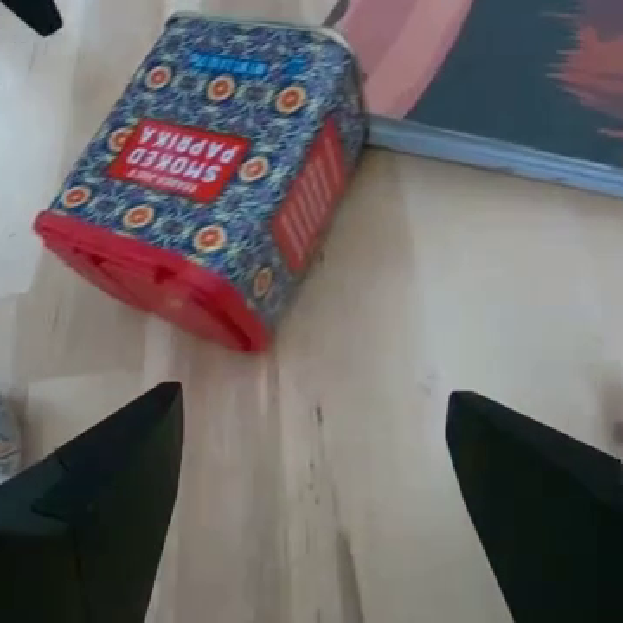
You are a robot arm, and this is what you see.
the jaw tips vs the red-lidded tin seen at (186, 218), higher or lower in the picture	Lower
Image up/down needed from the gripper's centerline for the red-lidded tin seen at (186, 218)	Up
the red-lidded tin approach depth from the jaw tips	4 centimetres
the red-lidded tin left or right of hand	Left
